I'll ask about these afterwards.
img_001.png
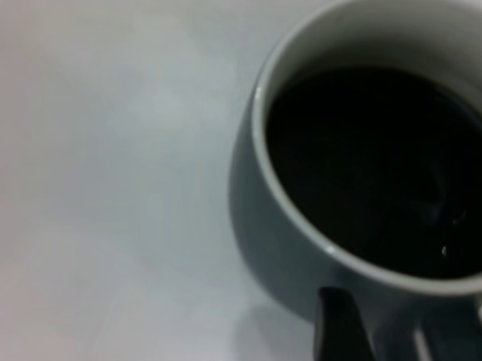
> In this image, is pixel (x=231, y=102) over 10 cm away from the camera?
yes
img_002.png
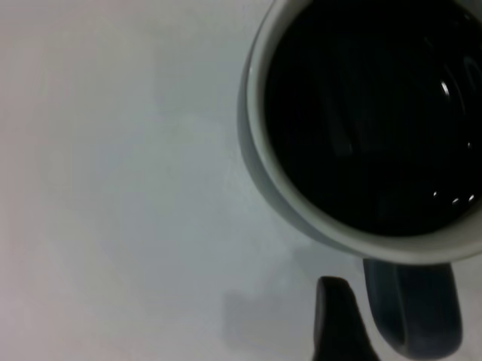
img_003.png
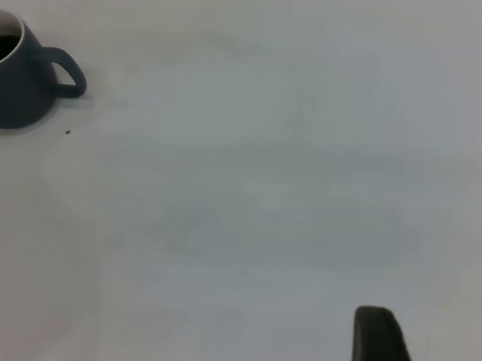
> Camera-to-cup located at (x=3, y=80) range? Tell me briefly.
Maybe 51.8 cm.
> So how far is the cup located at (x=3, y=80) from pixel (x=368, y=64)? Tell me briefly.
Close to 36.7 cm.
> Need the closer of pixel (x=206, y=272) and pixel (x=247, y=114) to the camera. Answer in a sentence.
Pixel (x=206, y=272) is closer to the camera.
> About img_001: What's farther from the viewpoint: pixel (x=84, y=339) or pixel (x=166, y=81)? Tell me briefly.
Pixel (x=166, y=81).
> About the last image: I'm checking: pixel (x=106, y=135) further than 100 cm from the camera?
no
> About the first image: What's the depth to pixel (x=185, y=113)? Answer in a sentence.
It's roughly 22.7 cm from the lens.
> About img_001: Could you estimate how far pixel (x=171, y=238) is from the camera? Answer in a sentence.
I'd estimate 20.4 cm.
